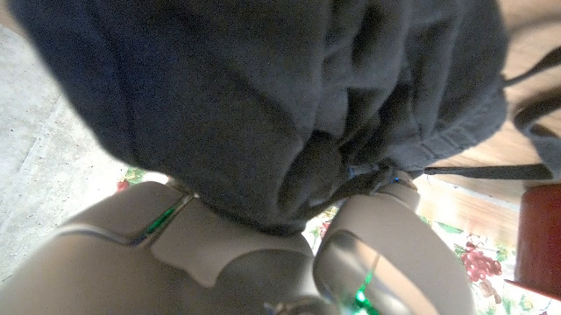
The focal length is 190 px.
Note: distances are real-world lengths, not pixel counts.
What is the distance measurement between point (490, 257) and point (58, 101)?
921 mm

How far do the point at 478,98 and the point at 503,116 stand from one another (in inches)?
1.03

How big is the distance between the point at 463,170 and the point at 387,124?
0.164 m

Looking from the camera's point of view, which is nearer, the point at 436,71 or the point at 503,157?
the point at 436,71

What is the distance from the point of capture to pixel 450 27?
2.24 inches

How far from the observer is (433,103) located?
0.067m

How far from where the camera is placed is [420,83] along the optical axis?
66 millimetres

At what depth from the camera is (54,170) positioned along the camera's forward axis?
13.20 inches

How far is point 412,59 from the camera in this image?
0.064 metres

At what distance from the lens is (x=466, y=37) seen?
2.39 inches

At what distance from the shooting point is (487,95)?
2.63 inches

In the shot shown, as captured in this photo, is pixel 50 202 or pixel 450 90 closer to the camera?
pixel 450 90

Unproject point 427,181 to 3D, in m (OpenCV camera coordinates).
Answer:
(0.186, 0.022, 0.240)

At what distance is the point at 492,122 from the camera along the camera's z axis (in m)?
0.078

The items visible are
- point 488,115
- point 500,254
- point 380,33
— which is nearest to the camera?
point 380,33

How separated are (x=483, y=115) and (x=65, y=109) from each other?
501mm

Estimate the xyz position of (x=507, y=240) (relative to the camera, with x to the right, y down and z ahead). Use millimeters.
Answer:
(483, 152, 408)

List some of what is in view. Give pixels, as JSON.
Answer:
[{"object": "dark fabric", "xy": [264, 97]}]
